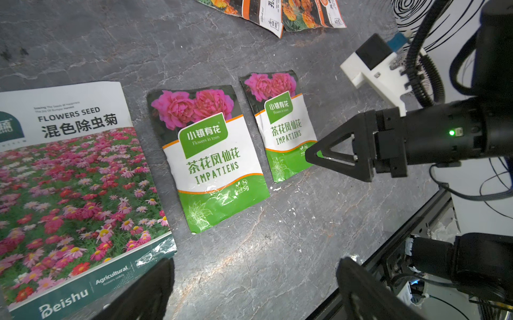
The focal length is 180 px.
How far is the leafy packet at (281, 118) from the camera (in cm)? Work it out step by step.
Physical size ~ 14.6 cm
Endpoints: (266, 73), (299, 171)
Size in the image = sqrt((299 - 266)**2 + (171 - 73)**2) = 103 px
Depth = focal length * physical size / size in the image = 180 * 14.6 / 103 = 25.5 cm
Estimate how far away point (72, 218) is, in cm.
14.9
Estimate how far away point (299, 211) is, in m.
0.267
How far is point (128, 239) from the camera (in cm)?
16.4
